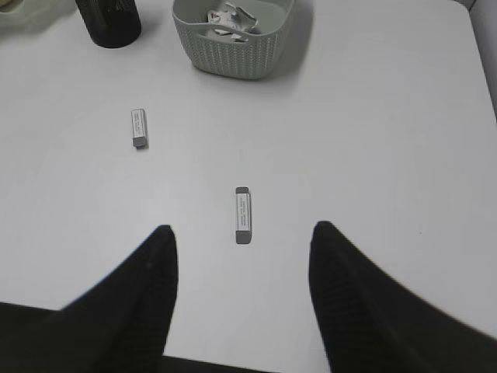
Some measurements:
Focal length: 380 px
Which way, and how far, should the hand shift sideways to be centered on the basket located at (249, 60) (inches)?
0.5 in to the right or so.
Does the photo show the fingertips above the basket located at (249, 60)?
No.
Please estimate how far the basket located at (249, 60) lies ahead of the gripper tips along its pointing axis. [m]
About 0.405 m, forward only.
